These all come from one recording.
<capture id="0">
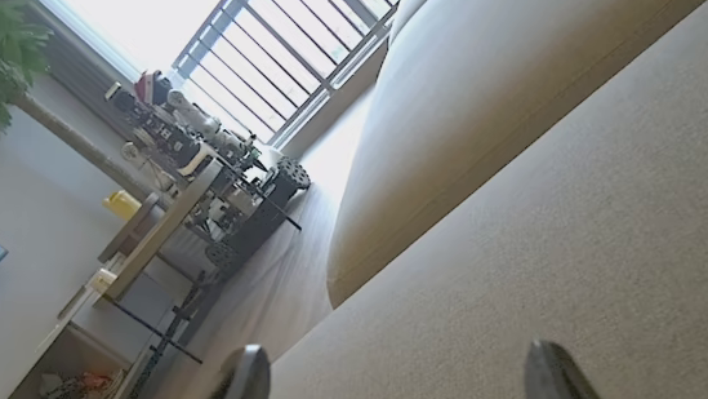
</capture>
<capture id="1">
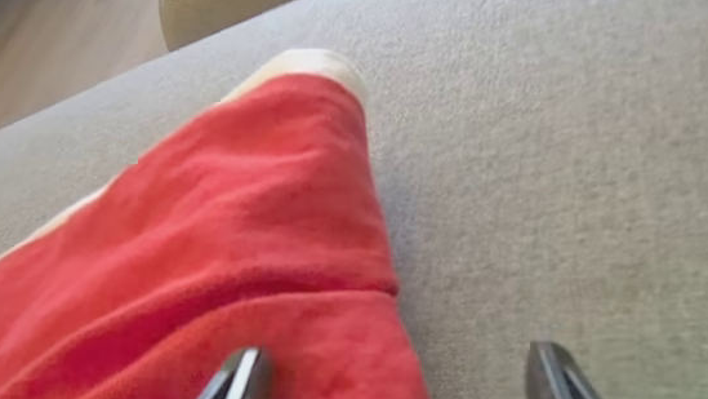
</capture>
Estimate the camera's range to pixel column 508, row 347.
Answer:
0.12 meters
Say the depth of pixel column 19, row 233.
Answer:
0.28 meters
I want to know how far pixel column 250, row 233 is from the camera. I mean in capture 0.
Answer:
3.30 meters
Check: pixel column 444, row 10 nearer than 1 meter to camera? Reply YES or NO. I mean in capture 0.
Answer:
NO
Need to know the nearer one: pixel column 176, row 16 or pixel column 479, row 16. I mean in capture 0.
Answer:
pixel column 479, row 16
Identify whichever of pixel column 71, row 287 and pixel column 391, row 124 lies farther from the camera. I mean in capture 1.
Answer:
pixel column 391, row 124
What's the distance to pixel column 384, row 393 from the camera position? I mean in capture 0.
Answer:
0.36 meters
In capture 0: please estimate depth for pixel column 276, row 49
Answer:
4.33 meters
